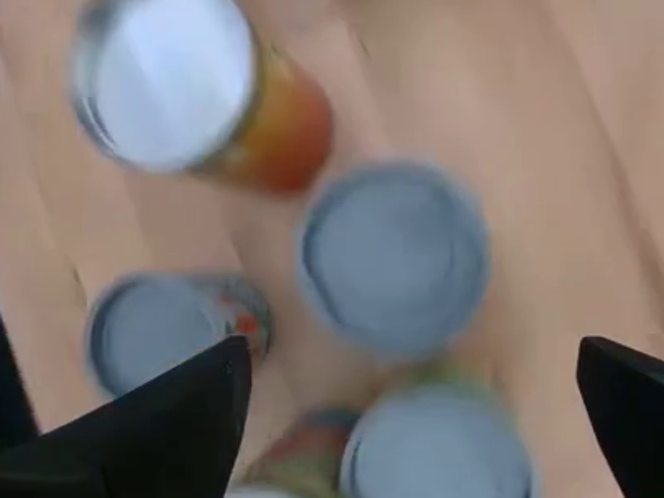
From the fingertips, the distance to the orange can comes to 11.2 cm.
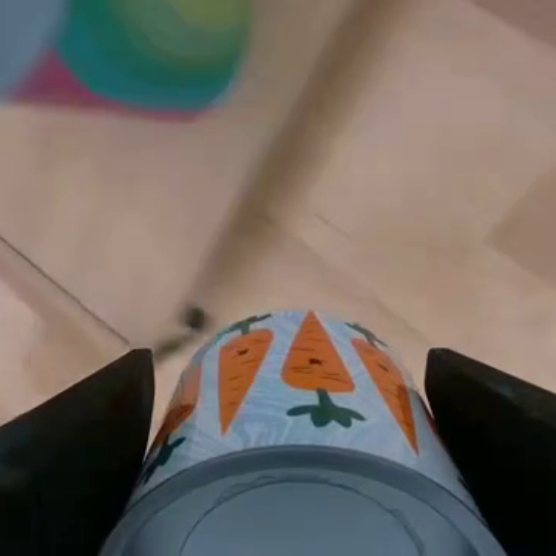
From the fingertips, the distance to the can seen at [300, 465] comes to 4.3 cm.
